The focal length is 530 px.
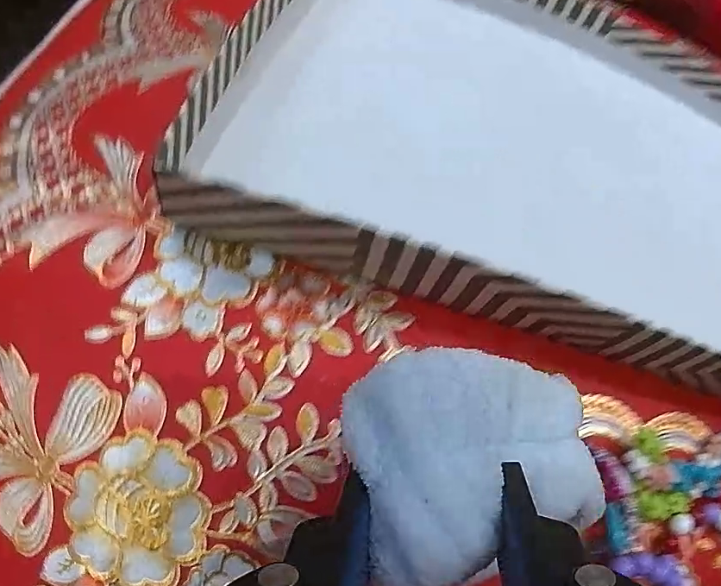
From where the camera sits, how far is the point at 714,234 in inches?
9.97

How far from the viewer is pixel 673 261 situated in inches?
9.32

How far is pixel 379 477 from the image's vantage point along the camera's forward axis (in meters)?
0.106

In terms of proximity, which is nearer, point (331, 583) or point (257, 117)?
point (331, 583)

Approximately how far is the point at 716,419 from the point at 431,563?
18.2 cm

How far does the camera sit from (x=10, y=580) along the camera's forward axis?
13.6cm

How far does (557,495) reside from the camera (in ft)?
0.372

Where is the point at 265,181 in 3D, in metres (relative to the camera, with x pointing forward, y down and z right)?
(0.217, -0.047, -0.040)

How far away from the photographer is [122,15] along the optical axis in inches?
10.48

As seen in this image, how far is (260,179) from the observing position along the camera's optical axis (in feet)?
0.713

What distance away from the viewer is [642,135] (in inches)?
10.96

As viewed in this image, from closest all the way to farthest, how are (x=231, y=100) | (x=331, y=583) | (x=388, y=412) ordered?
(x=331, y=583) < (x=388, y=412) < (x=231, y=100)

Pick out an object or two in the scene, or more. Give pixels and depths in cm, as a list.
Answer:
- shallow striped-rim white tray (266,224): 18.3 cm

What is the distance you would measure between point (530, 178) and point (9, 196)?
0.244m

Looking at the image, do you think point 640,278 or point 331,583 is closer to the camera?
point 331,583

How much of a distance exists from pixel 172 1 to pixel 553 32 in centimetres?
24.0

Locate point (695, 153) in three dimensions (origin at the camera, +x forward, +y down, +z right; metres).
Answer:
(0.284, -0.097, 0.210)

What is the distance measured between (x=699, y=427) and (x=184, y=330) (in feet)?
0.725
